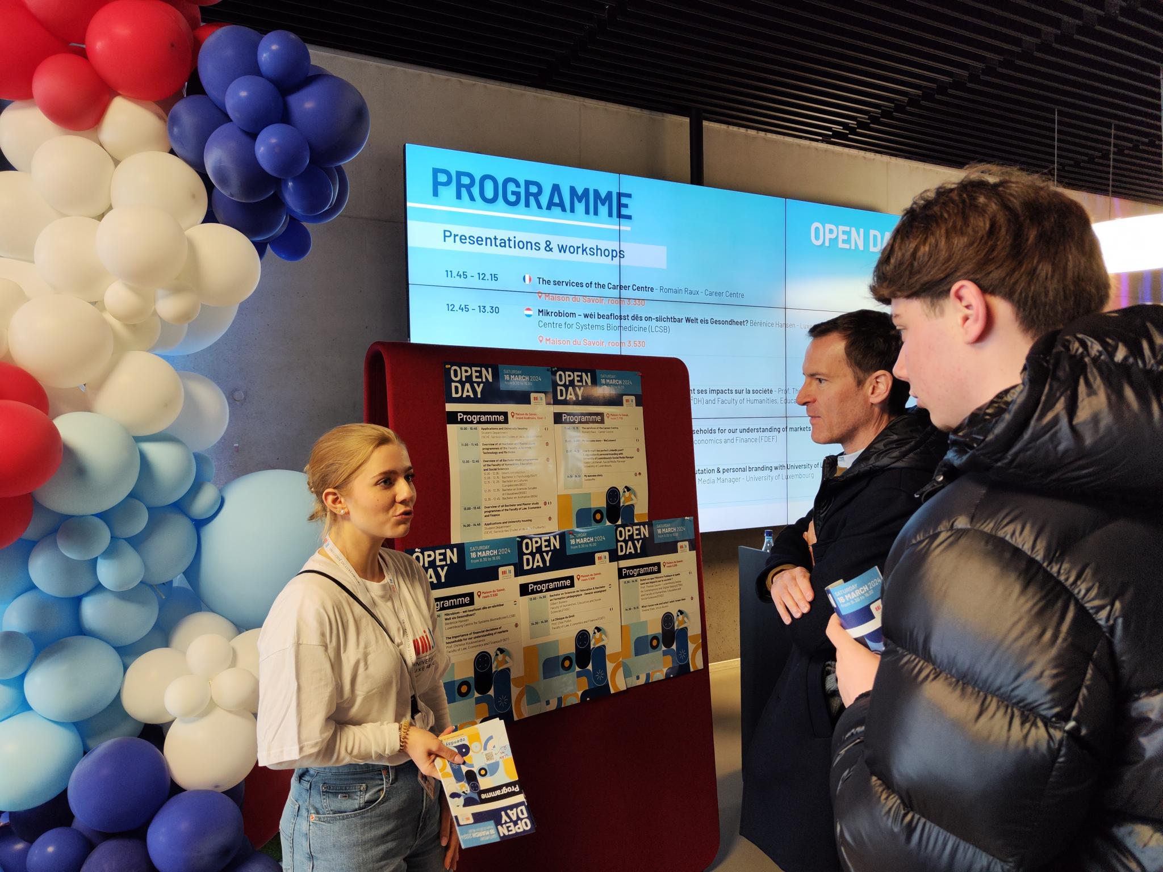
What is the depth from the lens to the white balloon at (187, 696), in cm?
209.4
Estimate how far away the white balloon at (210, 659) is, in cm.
216.6
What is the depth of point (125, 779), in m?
2.020
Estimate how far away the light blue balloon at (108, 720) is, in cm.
214.8
